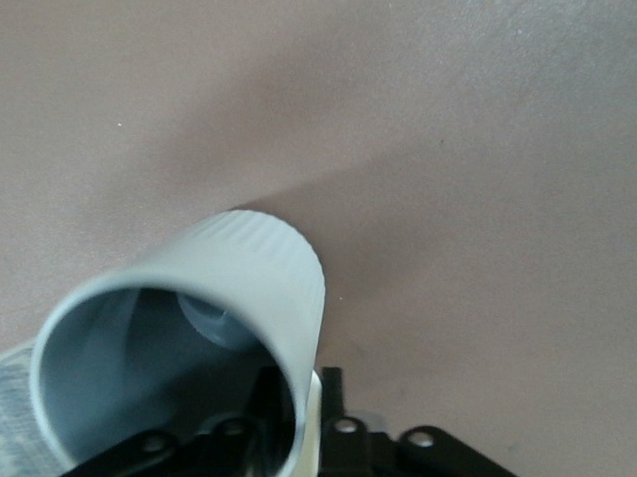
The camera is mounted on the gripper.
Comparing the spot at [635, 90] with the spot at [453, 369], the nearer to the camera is the spot at [635, 90].
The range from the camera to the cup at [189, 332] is twenty centimetres.
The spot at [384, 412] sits twenty-three centimetres from the camera.
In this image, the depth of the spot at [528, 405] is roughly twenty-two centimetres.
